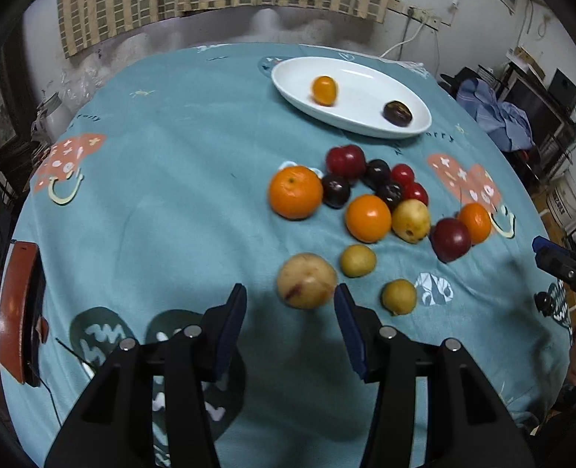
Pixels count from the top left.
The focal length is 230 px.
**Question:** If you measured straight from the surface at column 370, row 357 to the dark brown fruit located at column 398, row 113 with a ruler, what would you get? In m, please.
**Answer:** Around 0.321 metres, point to point.

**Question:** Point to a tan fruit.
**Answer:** column 307, row 281

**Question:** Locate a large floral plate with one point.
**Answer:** I can't find the large floral plate in this picture.

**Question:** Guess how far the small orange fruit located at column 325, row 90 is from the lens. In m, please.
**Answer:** I'd say 0.266 metres.

